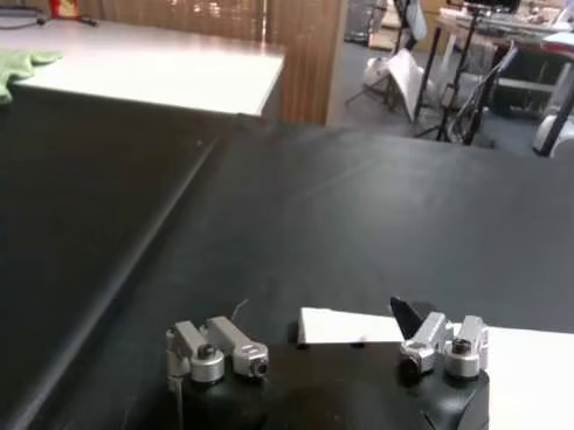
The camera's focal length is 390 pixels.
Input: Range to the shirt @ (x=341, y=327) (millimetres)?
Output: 224 mm
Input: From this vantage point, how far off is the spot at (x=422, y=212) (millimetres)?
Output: 381 mm
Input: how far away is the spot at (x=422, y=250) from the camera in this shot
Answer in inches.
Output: 13.0 in
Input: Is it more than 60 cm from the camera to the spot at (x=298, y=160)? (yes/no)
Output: No
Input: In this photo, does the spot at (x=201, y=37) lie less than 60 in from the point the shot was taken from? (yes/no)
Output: Yes
